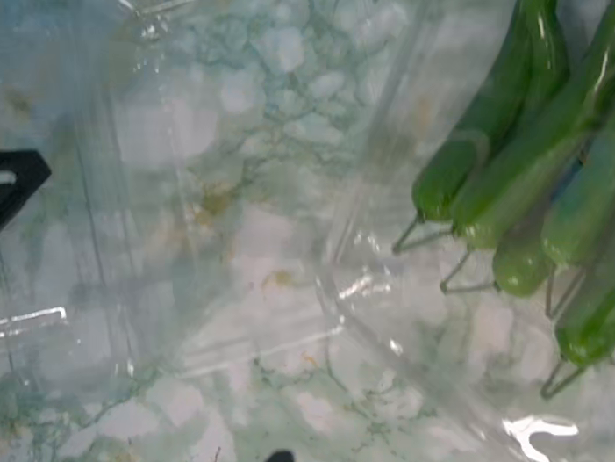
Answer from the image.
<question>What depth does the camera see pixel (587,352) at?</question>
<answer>182 millimeters</answer>
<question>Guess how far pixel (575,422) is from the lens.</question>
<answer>226 millimeters</answer>
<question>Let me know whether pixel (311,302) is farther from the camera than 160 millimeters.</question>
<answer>yes</answer>
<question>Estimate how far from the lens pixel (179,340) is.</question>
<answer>355 millimeters</answer>
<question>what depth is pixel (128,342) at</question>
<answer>381 millimeters</answer>
